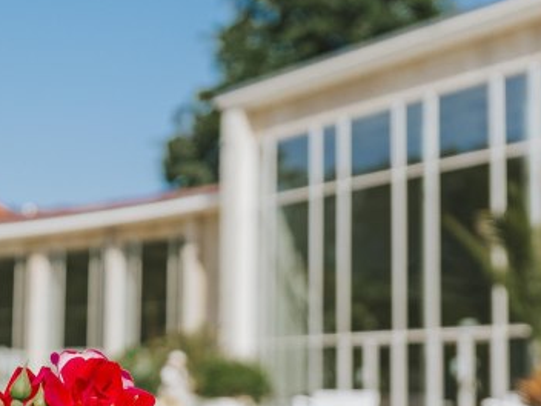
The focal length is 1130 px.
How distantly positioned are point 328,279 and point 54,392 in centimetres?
2250

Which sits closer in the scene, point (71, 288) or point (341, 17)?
point (71, 288)

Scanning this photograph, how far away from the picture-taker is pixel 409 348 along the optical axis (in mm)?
21534

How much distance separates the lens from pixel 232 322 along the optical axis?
24757mm

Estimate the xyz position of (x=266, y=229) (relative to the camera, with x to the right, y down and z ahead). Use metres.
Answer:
(-0.13, 0.59, 25.16)

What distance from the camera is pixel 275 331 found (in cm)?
2444

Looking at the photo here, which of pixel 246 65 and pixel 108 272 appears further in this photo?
pixel 246 65

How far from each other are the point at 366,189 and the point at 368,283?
1.91m

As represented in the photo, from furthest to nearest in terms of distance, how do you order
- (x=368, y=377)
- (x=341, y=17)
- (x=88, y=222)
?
(x=341, y=17)
(x=88, y=222)
(x=368, y=377)

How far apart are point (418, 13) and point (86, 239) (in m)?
15.4

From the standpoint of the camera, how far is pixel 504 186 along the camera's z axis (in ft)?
68.8

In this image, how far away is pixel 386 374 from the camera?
21824mm

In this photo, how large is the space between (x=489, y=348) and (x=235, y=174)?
7.54 meters

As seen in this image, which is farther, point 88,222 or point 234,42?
point 234,42

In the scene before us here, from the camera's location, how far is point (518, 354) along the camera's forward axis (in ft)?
64.9

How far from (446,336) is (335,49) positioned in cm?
1869

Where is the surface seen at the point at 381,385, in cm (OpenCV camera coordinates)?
(199, 341, 2189)

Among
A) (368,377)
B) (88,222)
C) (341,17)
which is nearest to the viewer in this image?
(368,377)

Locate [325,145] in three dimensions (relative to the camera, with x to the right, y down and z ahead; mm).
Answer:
(1039, -1172, 24269)

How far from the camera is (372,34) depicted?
3817cm

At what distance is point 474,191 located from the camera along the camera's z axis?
21437 mm

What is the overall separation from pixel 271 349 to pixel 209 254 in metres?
3.82

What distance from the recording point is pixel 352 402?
21.0 meters
